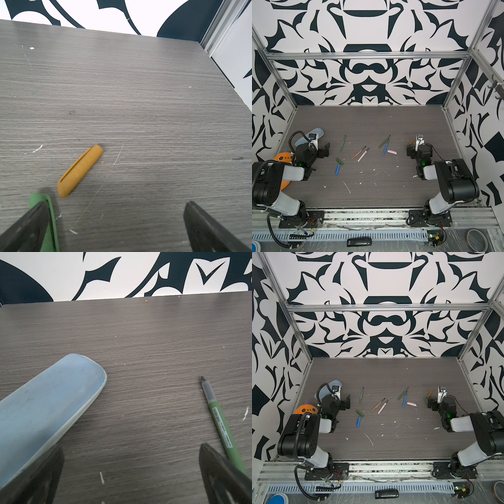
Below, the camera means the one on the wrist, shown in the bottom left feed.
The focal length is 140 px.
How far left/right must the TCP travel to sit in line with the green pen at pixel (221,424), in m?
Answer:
0.11 metres right
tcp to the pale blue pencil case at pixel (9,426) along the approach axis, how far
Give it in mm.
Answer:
34 millimetres
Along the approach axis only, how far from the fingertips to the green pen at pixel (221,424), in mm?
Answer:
59 millimetres
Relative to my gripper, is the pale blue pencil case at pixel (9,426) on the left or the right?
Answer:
Left
